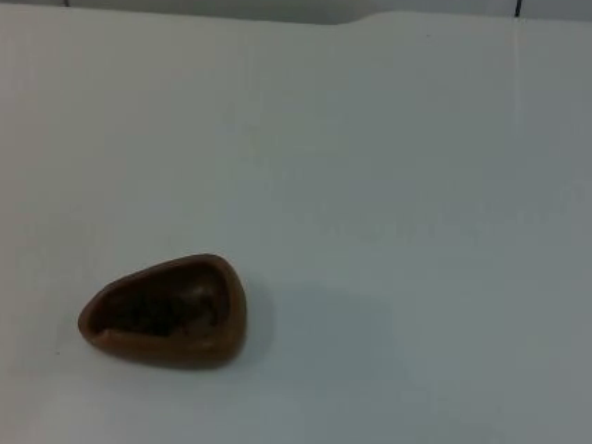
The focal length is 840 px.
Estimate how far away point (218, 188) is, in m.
0.587
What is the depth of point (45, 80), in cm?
67.1
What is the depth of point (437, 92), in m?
0.663
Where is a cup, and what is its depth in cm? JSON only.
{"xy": [167, 313], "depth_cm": 50.2}
